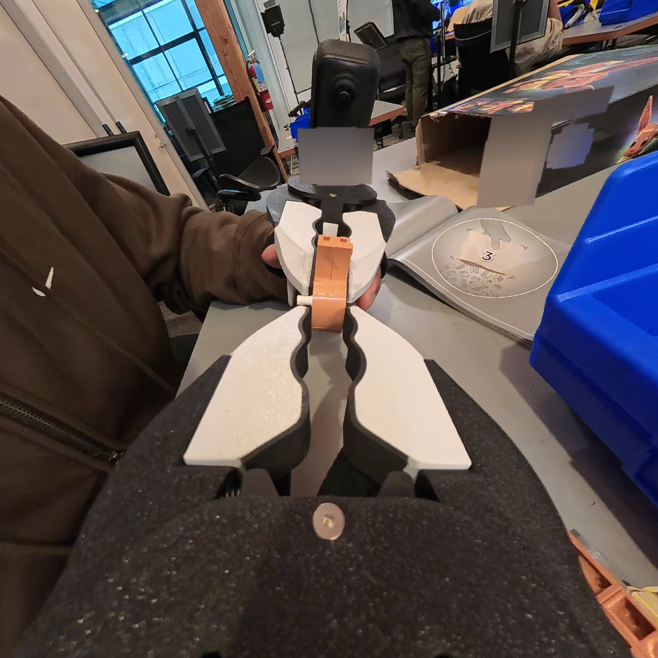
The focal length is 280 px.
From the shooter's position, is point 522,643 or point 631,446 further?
point 631,446

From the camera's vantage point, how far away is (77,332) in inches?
8.88

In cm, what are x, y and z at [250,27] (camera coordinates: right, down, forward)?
(-130.1, -500.1, 458.6)

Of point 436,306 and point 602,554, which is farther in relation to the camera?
point 436,306

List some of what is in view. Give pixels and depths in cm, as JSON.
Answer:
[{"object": "orange brick assembly", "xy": [329, 284], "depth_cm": 13.2}]

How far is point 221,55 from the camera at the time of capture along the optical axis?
7.154 ft

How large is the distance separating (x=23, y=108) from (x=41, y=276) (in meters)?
2.801

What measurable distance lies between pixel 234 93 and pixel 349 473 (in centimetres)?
310.8

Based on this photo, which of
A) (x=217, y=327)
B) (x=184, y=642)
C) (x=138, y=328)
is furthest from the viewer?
(x=217, y=327)

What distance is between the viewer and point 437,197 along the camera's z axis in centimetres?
34.8

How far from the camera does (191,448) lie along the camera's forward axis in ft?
0.214

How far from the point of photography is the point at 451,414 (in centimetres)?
7.5

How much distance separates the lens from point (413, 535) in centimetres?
4.8

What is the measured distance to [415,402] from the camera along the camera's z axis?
0.259 feet

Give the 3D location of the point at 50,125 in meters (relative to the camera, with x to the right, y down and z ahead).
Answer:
(-1.995, -1.456, 1.976)

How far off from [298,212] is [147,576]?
7.34 inches

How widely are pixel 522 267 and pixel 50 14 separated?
3993mm

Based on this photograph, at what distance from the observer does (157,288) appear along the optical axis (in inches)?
14.63
